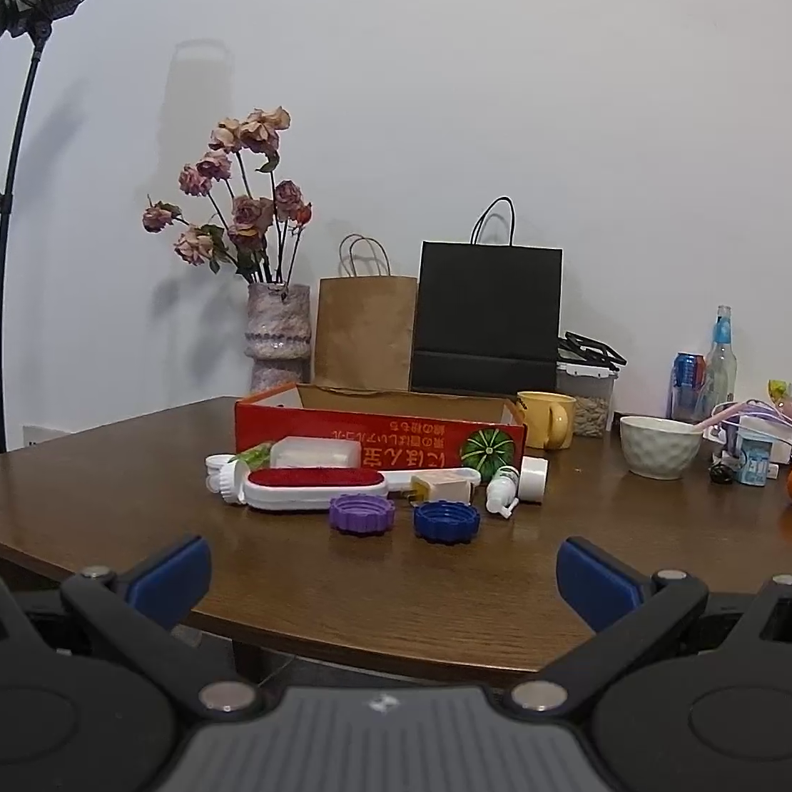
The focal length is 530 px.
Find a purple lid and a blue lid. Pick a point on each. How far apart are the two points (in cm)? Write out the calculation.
Purple lid: at (362, 514), depth ≈ 42.4 cm
Blue lid: at (446, 521), depth ≈ 41.2 cm
Offset in the image plane ≈ 6.7 cm
Depth offset = 42.4 - 41.2 = 1.2 cm
Distance = √(offset in the image plane² + depth offset²) = √(6.7² + 1.2²) = 6.8 cm
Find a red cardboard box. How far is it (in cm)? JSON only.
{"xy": [371, 436], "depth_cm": 58.2}
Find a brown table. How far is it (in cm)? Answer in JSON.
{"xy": [100, 471], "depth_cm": 53.4}
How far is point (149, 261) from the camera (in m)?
1.182
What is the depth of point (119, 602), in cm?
7.5
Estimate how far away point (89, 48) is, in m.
1.147
